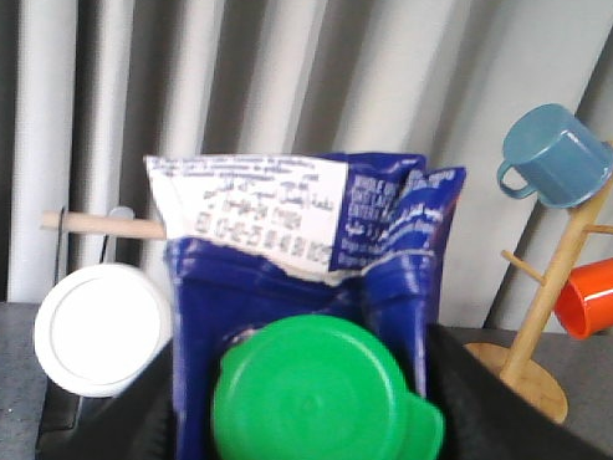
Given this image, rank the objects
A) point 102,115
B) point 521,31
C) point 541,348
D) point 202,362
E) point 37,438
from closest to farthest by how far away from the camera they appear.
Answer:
point 202,362, point 37,438, point 102,115, point 521,31, point 541,348

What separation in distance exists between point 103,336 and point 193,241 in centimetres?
33.6

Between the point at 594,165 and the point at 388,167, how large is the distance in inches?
18.87

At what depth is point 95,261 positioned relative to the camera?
0.620 m

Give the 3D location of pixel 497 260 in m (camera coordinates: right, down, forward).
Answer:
(0.226, 0.036, 0.717)

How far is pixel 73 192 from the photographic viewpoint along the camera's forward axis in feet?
1.953

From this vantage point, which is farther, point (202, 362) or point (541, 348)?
point (541, 348)

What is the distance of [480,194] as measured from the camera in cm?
68.1

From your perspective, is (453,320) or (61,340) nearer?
(61,340)

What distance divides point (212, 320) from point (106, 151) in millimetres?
502

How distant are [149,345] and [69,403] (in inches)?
6.17

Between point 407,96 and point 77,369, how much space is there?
377 millimetres

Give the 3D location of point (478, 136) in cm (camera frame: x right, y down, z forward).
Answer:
(18.5, -10.1, 65.2)

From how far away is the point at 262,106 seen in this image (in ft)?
1.898

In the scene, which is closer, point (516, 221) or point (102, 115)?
point (102, 115)

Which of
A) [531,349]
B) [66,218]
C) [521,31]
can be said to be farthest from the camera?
[531,349]

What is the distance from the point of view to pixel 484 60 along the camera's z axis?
0.617 meters

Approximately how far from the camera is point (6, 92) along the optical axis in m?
0.562

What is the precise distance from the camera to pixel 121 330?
408mm

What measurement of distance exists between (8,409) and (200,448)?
485mm

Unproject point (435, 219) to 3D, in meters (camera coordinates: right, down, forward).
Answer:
(0.022, -0.002, 0.101)

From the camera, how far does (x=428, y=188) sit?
0.104 meters

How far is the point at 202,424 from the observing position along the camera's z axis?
94 mm
